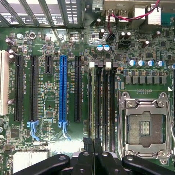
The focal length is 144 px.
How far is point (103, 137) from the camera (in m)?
0.203
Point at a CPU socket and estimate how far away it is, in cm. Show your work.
Location: (145, 126)
Edge pixels: (118, 127), (172, 128)
Span in the image = sqrt((172 - 118)^2 + (128 - 127)^2) = 54 px
Real span ≈ 8.0 cm
Distance = focal length * real span / span in the image = 144 * 8.0 / 54 = 21.3 cm
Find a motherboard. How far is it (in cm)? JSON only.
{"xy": [53, 47], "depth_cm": 20.8}
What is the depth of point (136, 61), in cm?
21.1
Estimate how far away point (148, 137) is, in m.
0.205
